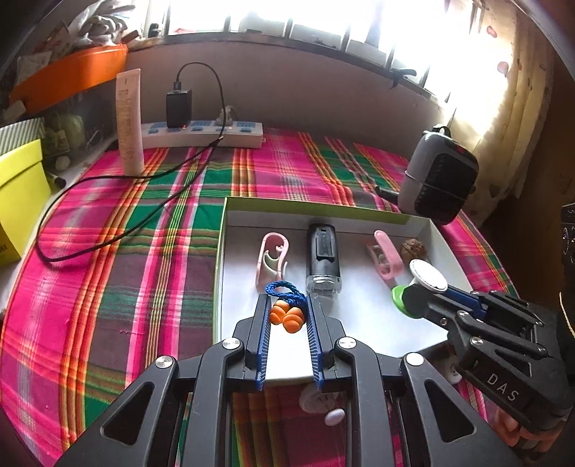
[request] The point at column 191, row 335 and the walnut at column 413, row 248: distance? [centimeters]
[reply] 21.8 cm
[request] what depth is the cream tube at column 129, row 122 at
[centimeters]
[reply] 18.9 cm
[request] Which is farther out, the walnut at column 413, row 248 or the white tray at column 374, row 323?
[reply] the walnut
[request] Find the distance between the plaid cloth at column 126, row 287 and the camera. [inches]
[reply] 5.6 in
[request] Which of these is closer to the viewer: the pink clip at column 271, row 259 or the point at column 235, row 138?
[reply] the pink clip at column 271, row 259
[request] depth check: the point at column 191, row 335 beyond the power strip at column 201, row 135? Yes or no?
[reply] no
